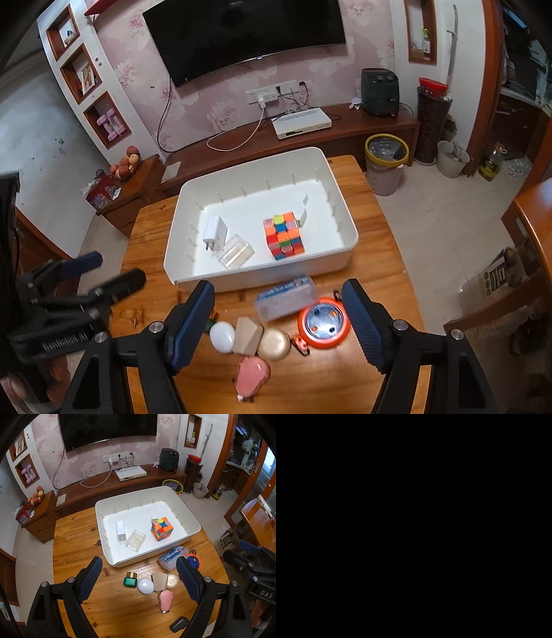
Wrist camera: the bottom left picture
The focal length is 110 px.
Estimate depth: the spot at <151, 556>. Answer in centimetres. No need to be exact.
It's 34 cm away.
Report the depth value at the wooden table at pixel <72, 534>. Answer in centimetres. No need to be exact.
38 cm.
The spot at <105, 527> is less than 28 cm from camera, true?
No.
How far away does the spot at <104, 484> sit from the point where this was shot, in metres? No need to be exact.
1.04 m from the camera.
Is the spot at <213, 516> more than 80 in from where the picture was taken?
No.
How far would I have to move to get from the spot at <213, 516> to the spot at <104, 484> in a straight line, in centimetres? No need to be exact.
Straight line: 153 cm.
